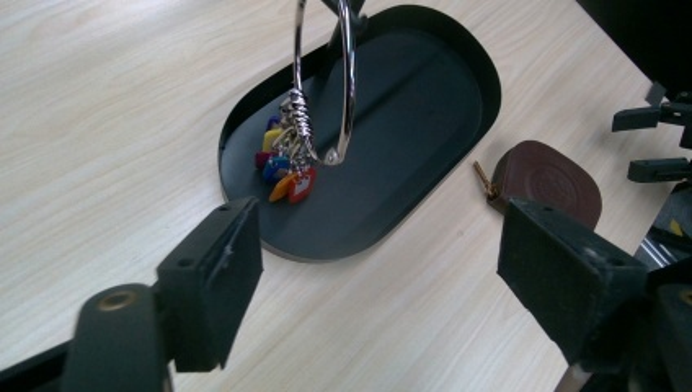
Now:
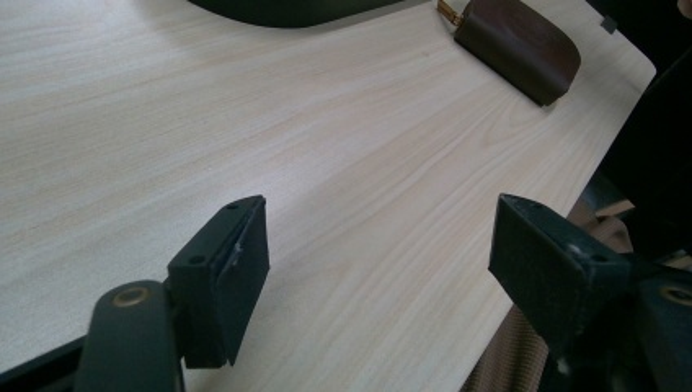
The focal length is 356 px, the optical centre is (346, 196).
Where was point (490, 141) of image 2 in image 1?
[509, 312]
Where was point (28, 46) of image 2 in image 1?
hidden
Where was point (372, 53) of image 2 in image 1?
[417, 251]
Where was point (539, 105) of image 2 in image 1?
hidden
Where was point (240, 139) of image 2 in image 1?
[332, 378]
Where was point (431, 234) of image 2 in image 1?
out of view
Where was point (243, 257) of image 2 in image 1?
on the gripper
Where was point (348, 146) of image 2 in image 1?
[401, 358]
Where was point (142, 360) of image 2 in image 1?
on the gripper
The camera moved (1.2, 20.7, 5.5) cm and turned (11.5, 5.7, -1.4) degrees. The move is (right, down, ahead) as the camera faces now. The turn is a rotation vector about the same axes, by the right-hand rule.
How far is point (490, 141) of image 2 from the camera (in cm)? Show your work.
Same point in image 1: (509, 312)
Lens distortion: small
Without the rotation = (509, 312) rotated by (-11.5, -5.7, 1.4) degrees = (477, 395)
Shift in y = 395 − 141 = 254 px
Pixels from centre = 395 − 196 = 199 px
Depth = (focal length × move down − pixels from centre × move ahead) ÷ shift = (356 × 20.7 − 199 × 5.5) ÷ 254 = (7369.2 − 1094.5) ÷ 254 = 6274.7 ÷ 254 = 24.7 cm
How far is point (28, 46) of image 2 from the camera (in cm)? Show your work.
Same point in image 1: hidden, so can't triangulate
Estimated depth ≈ 14.8 cm
